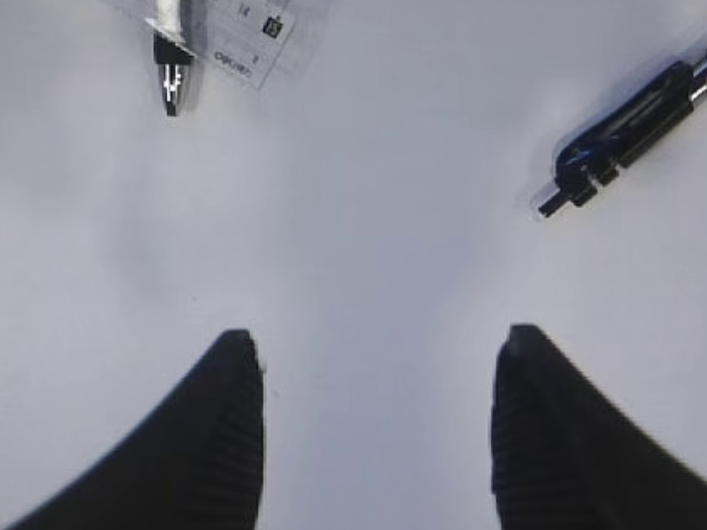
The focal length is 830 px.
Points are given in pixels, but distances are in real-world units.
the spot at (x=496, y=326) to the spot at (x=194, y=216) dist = 4.0 in.
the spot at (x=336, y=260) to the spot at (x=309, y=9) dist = 3.1 in.
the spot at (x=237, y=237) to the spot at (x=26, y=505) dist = 4.8 in.
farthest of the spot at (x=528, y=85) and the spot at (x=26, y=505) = The spot at (x=26, y=505).
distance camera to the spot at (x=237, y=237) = 10.4 in.
